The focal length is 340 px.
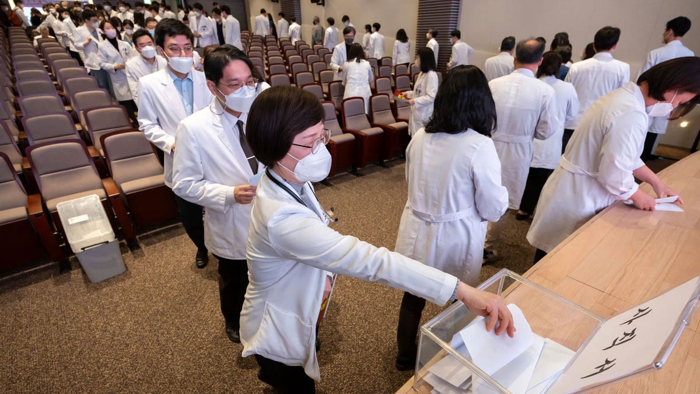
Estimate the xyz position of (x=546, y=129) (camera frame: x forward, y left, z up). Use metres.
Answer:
(2.69, -1.57, 0.54)

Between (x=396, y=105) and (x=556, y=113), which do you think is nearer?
(x=556, y=113)

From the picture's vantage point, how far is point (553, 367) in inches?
37.0

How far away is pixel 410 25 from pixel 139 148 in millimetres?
8789

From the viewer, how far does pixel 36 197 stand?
276 cm

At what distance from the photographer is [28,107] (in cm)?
393

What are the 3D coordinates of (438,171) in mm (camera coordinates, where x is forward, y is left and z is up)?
(1516, -401, 116)

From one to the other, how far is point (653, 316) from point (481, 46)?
8.88 meters

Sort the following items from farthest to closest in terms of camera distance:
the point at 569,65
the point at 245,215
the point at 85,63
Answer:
1. the point at 85,63
2. the point at 569,65
3. the point at 245,215

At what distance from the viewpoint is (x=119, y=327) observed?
225 centimetres

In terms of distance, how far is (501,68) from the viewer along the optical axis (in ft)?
14.7

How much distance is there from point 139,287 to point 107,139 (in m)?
1.46

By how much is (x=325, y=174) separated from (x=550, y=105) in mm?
2284

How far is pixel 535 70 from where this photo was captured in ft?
8.87

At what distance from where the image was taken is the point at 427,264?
1718 millimetres

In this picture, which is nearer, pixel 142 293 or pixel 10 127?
pixel 142 293

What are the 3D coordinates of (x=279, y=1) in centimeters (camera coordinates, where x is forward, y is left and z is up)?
(1561, 326, 906)

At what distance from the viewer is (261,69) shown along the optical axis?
291 inches

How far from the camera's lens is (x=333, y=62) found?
21.5 ft

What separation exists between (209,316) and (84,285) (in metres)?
1.12

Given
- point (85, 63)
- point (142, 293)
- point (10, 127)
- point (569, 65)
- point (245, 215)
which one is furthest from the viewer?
point (85, 63)

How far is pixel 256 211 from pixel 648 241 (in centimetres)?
180

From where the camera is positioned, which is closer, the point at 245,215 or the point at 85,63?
the point at 245,215
